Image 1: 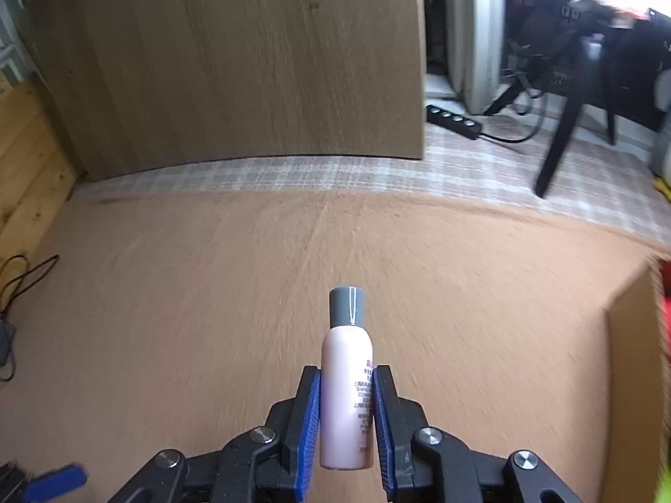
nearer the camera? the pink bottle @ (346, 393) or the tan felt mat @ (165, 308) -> pink bottle
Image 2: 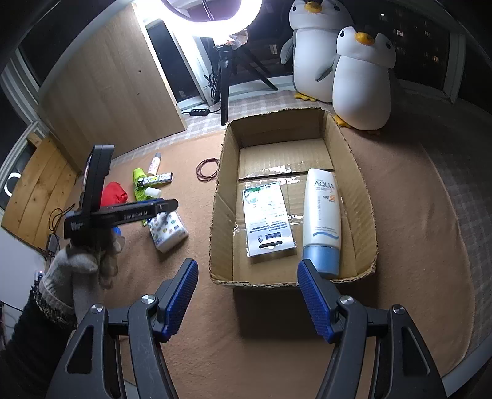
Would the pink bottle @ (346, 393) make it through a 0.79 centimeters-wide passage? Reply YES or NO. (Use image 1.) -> NO
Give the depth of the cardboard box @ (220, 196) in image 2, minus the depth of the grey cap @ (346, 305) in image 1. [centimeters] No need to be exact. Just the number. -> 11
